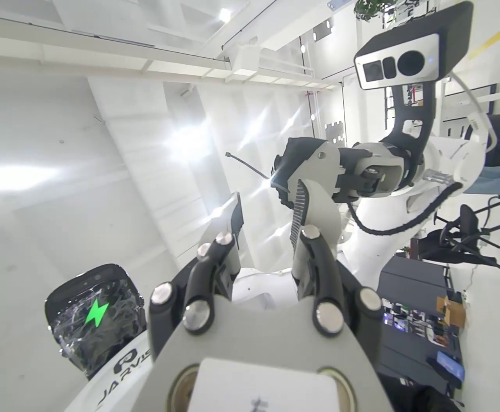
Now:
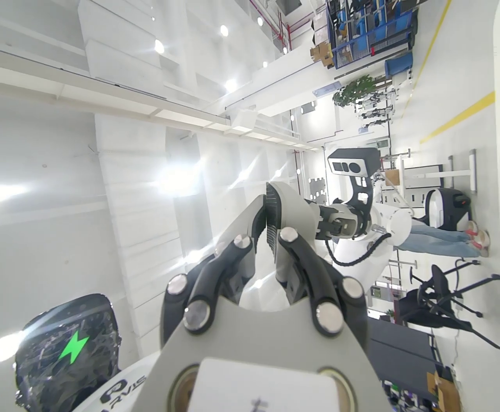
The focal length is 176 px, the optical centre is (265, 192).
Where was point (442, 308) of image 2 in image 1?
[466, 246]
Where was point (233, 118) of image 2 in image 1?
[233, 60]
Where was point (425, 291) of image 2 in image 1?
[450, 230]
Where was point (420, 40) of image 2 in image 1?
out of view
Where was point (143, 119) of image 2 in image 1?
[136, 76]
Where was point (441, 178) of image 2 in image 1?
[491, 103]
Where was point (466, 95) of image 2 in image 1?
out of view
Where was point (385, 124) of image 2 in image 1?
hidden
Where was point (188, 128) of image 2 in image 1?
[186, 80]
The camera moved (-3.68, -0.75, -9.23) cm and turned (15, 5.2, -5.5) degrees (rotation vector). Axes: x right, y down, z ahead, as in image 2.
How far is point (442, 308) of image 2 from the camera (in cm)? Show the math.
Same point in image 1: (466, 246)
Lens distortion: small
With the camera's turn undone = (466, 246) rotated by (-15, -5.2, 5.5) degrees = (447, 314)
Parallax in y = 314 - 308 = 6 px, too small to triangulate
Depth by eye: about 185.0 cm
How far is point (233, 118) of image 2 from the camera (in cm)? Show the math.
Same point in image 1: (233, 60)
Lens distortion: small
With the camera's turn undone = (233, 60) rotated by (-15, -5.2, 5.5) degrees = (231, 117)
Parallax in x = 231 - 233 = -2 px, too small to triangulate
Depth by eye: about 599.0 cm
